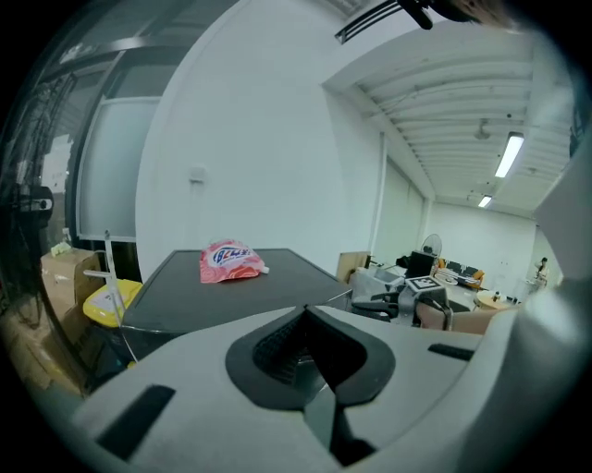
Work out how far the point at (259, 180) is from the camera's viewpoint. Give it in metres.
0.901m.
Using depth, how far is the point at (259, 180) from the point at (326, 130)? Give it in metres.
0.788m.
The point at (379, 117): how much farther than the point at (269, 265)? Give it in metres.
0.735m.
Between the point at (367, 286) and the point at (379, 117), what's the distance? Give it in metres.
2.042m.
